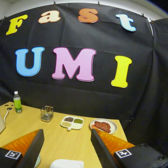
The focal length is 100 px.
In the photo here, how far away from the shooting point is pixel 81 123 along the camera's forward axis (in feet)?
2.071

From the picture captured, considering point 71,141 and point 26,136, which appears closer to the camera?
point 26,136

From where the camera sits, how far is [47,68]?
78.2 centimetres

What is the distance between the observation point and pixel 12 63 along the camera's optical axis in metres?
0.780

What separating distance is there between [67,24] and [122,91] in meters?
0.823

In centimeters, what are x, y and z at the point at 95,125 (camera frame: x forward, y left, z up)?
(60.7, -8.7, -32.6)

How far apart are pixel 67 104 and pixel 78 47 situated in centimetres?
56.9

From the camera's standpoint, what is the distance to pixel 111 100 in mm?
818

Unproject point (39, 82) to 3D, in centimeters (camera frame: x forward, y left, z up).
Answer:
(80.8, 39.9, 2.5)

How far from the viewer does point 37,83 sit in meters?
0.812

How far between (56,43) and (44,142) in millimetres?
837

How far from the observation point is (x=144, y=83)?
2.584ft

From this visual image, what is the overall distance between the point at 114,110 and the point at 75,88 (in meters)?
0.425

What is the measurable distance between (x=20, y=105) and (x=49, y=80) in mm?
361

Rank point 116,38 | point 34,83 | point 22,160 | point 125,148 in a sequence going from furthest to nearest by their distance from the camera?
point 34,83, point 116,38, point 125,148, point 22,160

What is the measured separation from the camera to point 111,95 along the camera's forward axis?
810 millimetres

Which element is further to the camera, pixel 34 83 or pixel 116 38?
pixel 34 83

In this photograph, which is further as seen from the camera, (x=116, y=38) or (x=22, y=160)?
(x=116, y=38)

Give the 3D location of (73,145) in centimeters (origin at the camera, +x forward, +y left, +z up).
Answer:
(41.5, 4.2, -37.7)

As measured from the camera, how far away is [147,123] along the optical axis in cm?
74.4

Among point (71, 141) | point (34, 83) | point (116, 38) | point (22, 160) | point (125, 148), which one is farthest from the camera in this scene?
point (34, 83)

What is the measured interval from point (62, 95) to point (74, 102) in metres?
0.125

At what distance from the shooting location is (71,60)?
0.763 metres
